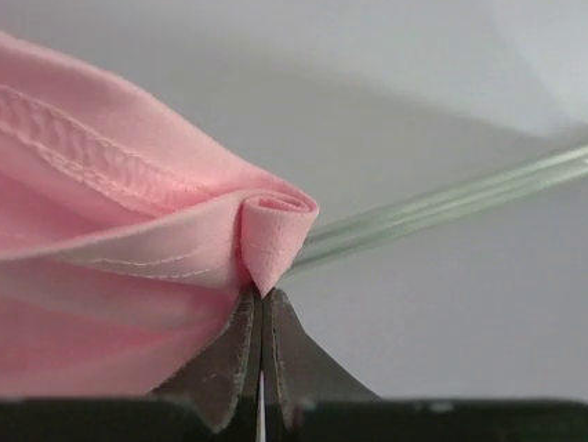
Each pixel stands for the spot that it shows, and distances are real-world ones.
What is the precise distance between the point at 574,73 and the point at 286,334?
59.7cm

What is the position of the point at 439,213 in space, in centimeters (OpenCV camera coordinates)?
(17.0, -0.9, 64.0)

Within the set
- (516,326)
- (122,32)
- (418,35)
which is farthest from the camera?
(516,326)

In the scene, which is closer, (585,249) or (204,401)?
(204,401)

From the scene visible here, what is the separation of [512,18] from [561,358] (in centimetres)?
32.7

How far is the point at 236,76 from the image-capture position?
444 mm

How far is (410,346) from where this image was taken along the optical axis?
0.547 meters

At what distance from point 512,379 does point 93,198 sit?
1.524ft

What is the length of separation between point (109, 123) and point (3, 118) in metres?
0.035

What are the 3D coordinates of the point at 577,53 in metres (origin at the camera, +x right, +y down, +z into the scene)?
(0.294, -0.174, 0.570)

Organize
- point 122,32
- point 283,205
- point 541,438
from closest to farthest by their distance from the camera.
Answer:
point 541,438 < point 283,205 < point 122,32

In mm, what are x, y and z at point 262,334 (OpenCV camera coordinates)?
(-6, 23, 108)

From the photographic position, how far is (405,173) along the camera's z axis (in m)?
0.592

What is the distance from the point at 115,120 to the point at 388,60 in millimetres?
355

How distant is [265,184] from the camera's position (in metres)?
0.171

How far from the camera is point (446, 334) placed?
1.814 feet

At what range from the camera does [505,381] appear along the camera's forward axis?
520 millimetres

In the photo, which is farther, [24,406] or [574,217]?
[574,217]

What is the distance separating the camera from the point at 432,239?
0.631 meters

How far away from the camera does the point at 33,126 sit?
17.8cm

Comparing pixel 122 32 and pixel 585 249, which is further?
pixel 585 249

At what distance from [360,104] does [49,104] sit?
368 millimetres

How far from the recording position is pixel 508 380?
522 millimetres
